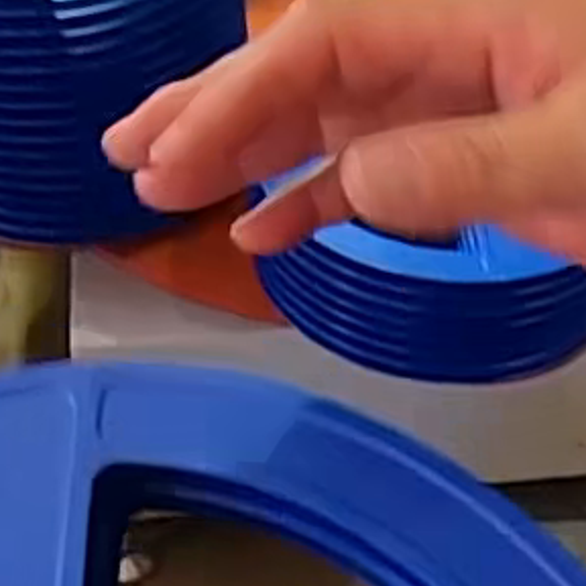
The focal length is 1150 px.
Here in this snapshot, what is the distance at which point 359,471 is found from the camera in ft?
1.01

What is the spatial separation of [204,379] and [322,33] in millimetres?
123

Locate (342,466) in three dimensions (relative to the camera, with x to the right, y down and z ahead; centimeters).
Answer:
(1.3, 4.6, 30.7)

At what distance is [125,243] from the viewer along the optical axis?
40.51 inches

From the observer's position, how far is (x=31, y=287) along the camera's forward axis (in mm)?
1542

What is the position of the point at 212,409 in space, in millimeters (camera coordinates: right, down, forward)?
(-22, 32, 319)

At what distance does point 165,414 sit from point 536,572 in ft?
0.35

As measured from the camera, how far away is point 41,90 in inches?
35.74

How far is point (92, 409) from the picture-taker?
320 millimetres

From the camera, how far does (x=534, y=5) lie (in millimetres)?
237

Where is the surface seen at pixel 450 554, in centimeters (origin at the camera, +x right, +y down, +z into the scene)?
(4.0, 6.6, 29.4)

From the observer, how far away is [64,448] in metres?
0.31

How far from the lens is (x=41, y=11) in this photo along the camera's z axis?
85.3cm

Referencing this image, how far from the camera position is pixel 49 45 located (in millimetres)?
877
